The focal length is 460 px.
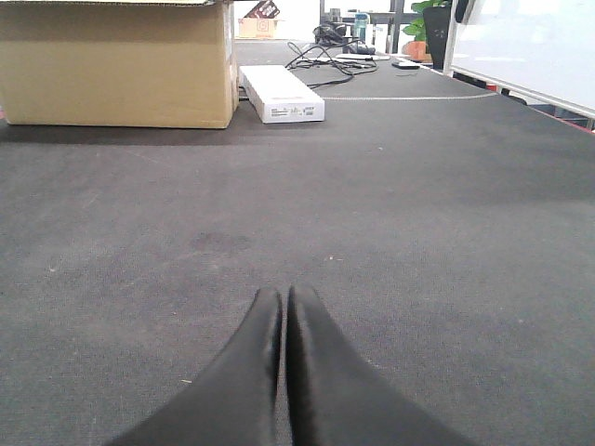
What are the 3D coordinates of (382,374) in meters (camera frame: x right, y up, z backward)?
(0.069, -0.126, -0.338)

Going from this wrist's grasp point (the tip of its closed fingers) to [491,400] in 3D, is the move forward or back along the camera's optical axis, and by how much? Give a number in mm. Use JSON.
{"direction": "forward", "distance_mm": 197}

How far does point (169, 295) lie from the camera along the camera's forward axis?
16.67 inches

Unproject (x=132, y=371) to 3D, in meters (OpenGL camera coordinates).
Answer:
(-0.114, -0.123, -0.338)

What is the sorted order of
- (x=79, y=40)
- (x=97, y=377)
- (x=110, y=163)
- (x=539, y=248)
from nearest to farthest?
(x=97, y=377)
(x=539, y=248)
(x=110, y=163)
(x=79, y=40)

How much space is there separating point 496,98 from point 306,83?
0.58m

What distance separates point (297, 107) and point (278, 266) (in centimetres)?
62.0

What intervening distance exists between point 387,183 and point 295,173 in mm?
144

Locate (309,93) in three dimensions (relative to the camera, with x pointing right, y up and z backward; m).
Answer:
(0.050, 0.261, -1.099)

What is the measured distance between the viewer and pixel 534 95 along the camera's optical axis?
122.3cm

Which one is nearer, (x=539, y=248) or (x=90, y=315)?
(x=90, y=315)

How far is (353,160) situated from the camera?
795 mm

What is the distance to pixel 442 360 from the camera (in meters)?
0.35

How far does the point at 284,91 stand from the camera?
111.6cm

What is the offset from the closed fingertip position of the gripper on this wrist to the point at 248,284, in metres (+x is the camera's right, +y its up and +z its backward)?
(-0.038, -0.049, -0.321)

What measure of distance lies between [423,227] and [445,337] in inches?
8.02

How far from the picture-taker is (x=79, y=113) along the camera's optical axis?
0.95m

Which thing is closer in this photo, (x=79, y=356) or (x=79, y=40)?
(x=79, y=356)

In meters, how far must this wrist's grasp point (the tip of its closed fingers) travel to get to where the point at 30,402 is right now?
0.28

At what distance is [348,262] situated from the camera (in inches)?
18.98

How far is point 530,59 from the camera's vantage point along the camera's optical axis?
1244mm

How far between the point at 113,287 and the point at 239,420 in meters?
0.41

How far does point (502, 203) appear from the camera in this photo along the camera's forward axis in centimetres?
63.1

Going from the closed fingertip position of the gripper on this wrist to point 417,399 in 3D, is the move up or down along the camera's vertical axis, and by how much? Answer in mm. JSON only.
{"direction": "down", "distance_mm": 105}

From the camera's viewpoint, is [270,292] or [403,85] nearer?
[270,292]

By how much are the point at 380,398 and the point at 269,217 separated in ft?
1.67

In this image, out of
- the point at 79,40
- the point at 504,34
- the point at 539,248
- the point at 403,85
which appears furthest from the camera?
the point at 403,85
